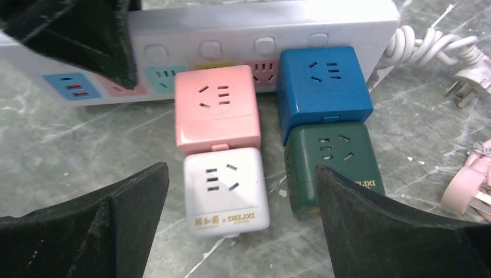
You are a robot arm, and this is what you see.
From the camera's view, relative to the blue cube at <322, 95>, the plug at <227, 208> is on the left.
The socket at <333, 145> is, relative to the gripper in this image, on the right.
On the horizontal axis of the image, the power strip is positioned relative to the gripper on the left.
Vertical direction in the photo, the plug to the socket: up.
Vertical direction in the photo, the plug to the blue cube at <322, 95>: up.
